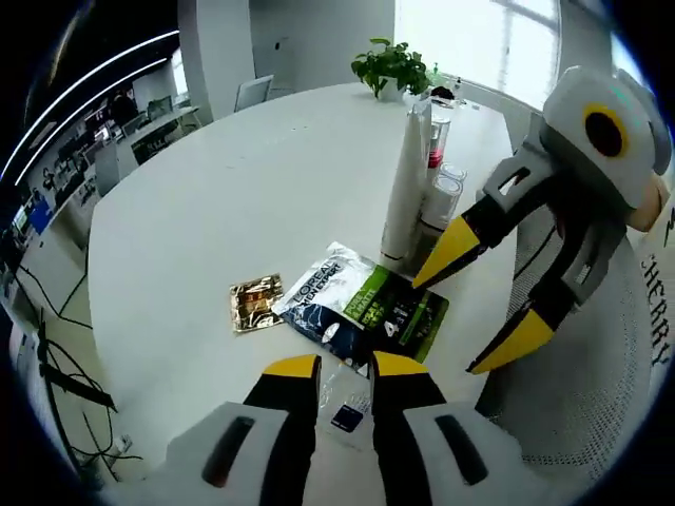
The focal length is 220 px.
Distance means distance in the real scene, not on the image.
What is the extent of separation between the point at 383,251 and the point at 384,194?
6.12 inches

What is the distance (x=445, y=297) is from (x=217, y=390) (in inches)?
10.53

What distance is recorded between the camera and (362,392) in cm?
17.3

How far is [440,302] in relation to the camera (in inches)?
8.94

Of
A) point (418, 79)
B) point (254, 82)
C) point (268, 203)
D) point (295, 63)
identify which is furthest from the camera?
point (295, 63)

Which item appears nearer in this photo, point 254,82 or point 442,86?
point 254,82

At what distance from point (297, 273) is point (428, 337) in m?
0.163

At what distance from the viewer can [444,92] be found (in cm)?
111.2

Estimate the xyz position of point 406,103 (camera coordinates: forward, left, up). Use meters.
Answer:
(0.849, -0.302, 0.699)

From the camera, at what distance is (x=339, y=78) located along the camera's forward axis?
2161mm

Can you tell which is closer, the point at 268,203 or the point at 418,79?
the point at 268,203

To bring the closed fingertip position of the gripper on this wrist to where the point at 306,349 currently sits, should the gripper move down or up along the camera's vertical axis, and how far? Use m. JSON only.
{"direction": "down", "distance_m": 0.044}

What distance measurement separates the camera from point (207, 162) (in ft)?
1.561

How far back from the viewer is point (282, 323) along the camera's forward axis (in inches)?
8.59

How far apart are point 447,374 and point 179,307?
31.8cm

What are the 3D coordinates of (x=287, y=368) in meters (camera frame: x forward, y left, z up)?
(0.086, 0.024, -0.051)

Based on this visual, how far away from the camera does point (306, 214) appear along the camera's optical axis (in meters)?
0.325

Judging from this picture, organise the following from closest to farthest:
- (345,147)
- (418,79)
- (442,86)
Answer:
(345,147) → (418,79) → (442,86)

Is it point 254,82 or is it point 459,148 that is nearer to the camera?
point 459,148

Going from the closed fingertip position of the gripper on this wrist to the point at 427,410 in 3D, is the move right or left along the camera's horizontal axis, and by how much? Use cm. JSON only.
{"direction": "right", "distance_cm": 2.9}

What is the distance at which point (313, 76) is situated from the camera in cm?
225.7

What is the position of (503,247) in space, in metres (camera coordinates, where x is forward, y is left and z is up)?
(0.281, -0.250, 0.008)

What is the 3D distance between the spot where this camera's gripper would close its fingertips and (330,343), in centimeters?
8.8

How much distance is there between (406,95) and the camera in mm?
1003

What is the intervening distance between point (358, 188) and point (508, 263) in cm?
27.3

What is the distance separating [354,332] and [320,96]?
115.1 cm

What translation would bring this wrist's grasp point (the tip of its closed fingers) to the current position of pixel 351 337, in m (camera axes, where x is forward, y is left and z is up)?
(0.082, -0.012, -0.033)
